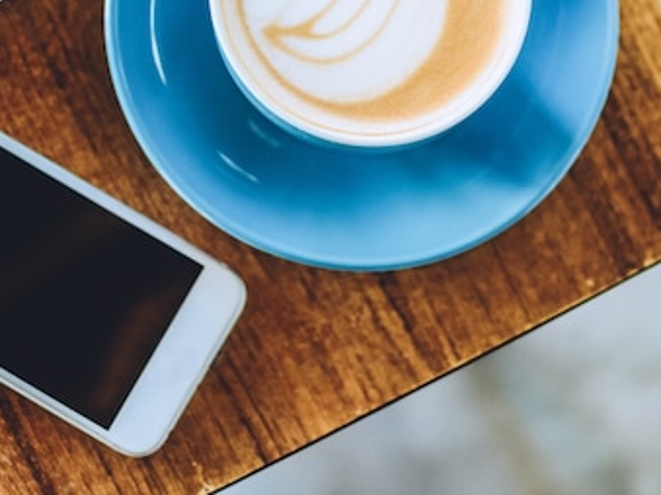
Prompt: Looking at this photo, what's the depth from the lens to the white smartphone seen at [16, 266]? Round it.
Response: 0.51 m

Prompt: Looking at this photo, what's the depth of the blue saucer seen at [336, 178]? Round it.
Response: 0.50 m

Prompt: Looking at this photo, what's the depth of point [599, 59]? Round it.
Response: 0.49 m

